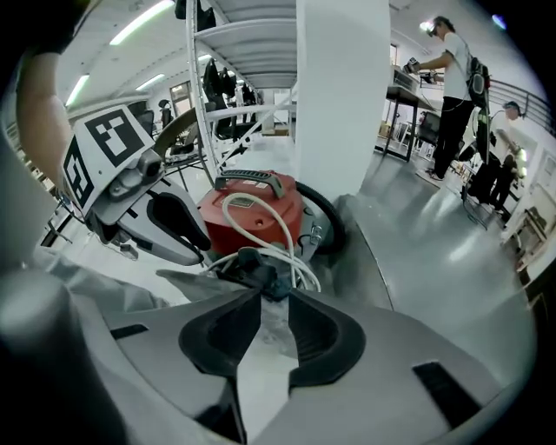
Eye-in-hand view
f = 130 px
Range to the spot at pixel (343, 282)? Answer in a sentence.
The depth is 0.444 m.

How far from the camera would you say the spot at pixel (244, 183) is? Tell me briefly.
Estimated at 0.295 m.

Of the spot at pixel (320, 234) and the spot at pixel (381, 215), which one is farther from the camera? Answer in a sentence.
The spot at pixel (381, 215) lies farther out.

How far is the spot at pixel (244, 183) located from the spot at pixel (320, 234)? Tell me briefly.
Around 0.222 m.

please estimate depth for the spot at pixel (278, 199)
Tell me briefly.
About 0.243 m from the camera.

